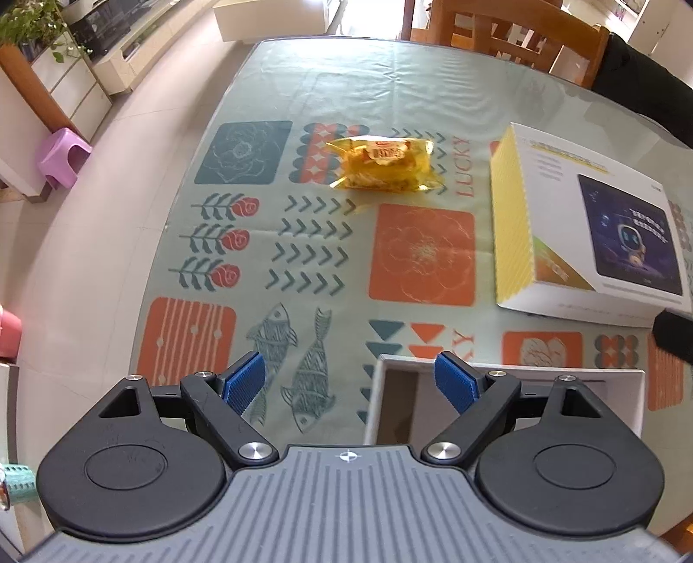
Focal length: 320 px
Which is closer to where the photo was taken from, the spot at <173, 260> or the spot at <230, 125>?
the spot at <173, 260>

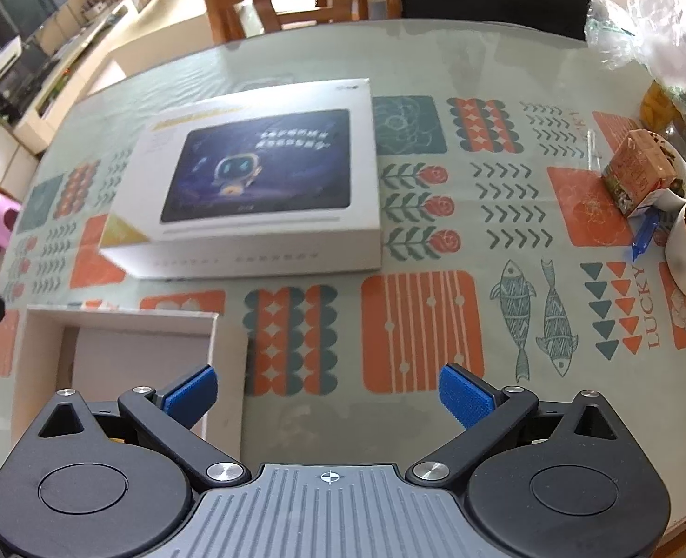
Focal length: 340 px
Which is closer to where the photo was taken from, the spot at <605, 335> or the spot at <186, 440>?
the spot at <186, 440>

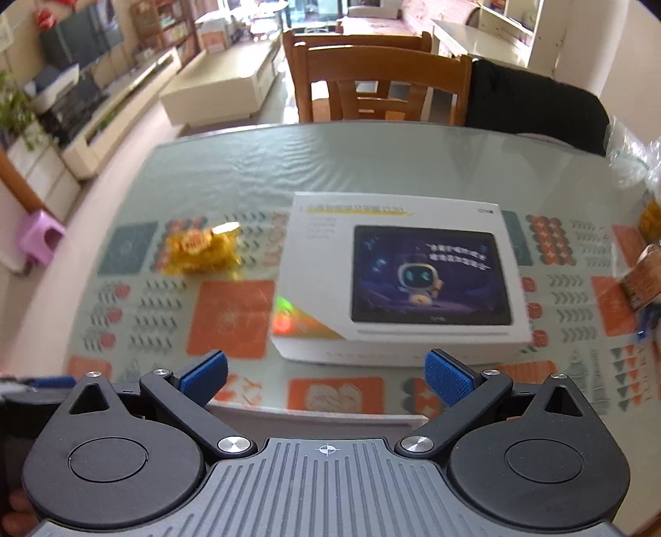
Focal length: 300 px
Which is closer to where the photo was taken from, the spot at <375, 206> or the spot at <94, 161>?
the spot at <375, 206>

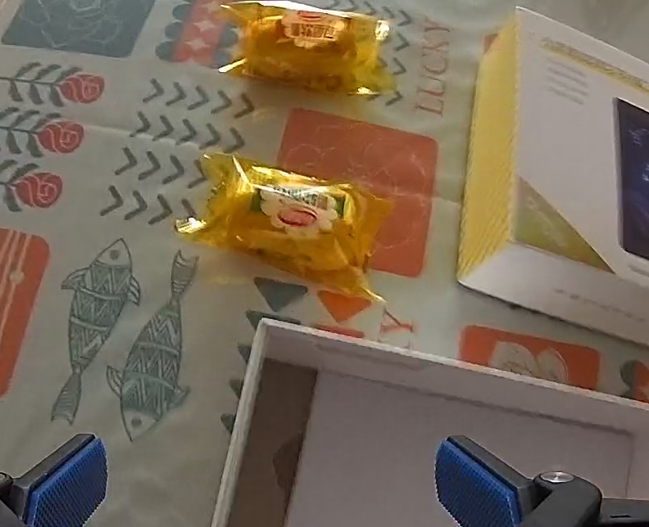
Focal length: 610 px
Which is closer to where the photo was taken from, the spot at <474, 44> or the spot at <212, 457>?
the spot at <212, 457>

